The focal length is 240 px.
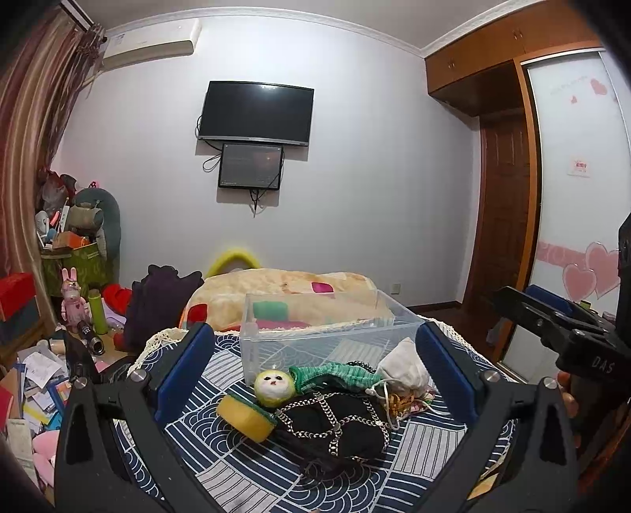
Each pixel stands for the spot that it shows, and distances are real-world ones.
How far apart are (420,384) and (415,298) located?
2030 millimetres

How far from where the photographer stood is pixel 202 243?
1.489 meters

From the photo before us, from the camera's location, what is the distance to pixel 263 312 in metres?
0.419

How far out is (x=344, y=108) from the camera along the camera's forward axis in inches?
60.20

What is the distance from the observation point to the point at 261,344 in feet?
0.872

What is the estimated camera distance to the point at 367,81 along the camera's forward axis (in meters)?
1.518

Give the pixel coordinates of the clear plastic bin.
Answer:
(327, 336)

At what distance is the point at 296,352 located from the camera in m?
0.280

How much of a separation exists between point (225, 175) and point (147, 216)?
62.5 cm

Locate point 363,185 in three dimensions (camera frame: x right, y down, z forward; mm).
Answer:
(342, -511, 1698)

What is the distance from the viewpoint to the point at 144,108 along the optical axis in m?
1.140

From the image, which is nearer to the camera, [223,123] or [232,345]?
[232,345]

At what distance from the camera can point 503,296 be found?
11.7cm

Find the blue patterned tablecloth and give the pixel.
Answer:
[245, 478]

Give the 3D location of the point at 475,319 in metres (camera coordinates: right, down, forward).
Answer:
(1.560, 0.627, 1.946)

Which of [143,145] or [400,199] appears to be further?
[400,199]

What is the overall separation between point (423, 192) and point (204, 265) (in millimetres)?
1791

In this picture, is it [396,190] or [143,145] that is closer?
[143,145]

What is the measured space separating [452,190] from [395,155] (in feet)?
2.332
